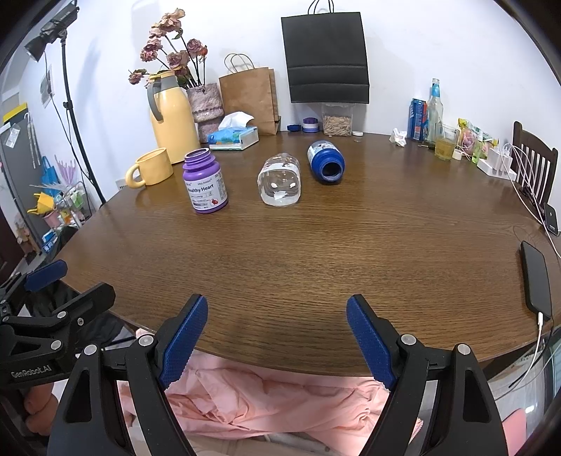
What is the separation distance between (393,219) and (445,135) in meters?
0.522

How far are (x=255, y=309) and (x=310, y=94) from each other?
63.6 centimetres

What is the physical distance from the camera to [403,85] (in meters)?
0.536

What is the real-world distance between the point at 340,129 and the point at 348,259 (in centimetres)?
56.4

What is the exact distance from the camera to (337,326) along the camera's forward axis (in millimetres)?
181

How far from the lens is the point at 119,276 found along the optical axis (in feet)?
0.824

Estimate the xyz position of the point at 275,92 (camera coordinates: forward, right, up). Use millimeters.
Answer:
(659, -11, 526)

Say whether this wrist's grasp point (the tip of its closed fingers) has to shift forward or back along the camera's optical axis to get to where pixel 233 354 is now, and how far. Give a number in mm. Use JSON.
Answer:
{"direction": "forward", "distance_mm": 40}

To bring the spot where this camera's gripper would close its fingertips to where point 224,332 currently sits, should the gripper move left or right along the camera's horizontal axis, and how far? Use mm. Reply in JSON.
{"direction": "left", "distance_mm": 51}

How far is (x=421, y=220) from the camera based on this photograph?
0.281 metres

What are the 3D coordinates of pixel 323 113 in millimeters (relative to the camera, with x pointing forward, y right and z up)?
(620, 149, 407)

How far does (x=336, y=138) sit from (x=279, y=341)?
0.645 m

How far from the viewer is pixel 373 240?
0.853ft

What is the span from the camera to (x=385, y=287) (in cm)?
20.4

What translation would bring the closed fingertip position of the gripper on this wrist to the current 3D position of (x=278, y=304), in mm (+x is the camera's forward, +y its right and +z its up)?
(77, 0, -30)

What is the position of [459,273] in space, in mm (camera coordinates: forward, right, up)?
(197, 227, -46)

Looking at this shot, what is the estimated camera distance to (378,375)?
0.212 feet

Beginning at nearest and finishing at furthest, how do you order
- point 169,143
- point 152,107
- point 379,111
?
1. point 152,107
2. point 169,143
3. point 379,111

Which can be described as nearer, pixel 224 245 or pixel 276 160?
pixel 224 245

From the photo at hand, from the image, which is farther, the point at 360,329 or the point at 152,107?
the point at 152,107

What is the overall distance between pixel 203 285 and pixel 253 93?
69.6 centimetres

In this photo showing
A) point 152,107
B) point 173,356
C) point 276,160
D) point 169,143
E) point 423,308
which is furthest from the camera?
point 169,143

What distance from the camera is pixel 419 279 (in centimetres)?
20.4

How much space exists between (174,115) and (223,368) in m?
0.645

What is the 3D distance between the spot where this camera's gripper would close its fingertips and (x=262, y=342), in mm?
76

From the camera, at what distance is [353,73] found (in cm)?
47.1

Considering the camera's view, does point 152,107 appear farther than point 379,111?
No
